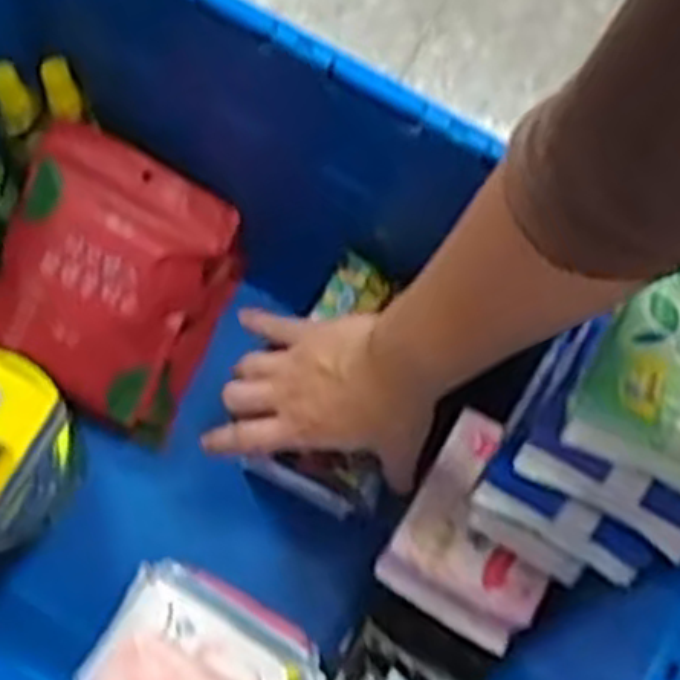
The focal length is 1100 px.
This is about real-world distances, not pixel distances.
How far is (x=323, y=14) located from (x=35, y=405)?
1.19 m

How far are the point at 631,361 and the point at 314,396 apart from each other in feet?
0.69

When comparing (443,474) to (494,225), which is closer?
(494,225)

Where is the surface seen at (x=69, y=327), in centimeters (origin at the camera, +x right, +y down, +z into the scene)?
(-20.8, -1.0, 83.0)

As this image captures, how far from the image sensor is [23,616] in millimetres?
863

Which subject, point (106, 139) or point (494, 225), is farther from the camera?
point (106, 139)

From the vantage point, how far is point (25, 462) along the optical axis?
2.060ft

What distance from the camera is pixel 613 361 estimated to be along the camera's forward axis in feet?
1.86

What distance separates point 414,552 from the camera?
761 millimetres

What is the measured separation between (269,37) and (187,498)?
43.0 centimetres

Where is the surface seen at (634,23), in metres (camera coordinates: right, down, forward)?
(0.095, -0.103, 0.378)

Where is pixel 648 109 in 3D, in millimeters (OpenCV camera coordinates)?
(100, -76, 382)

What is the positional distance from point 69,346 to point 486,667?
0.39 m

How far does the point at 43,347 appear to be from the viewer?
0.83 m

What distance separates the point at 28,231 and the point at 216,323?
0.19m

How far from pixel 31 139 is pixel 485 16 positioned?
1.04m

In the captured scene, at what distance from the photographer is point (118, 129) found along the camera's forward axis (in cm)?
84.3

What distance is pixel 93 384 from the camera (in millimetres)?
839

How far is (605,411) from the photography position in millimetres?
557

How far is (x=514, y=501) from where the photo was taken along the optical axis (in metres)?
0.66
